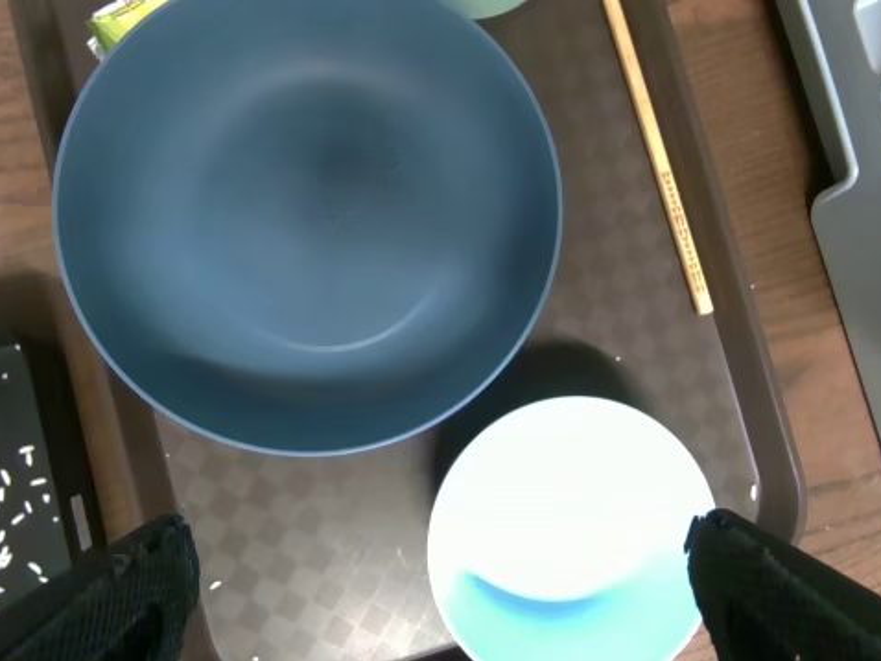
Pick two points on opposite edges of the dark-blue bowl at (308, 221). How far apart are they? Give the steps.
Real span ~ 19.6 cm
Edge pixels: (56, 227), (561, 227)
Apparent span = 561 - 56 = 505 px
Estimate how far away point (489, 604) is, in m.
0.269
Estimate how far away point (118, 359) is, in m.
0.224
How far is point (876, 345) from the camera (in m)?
0.289
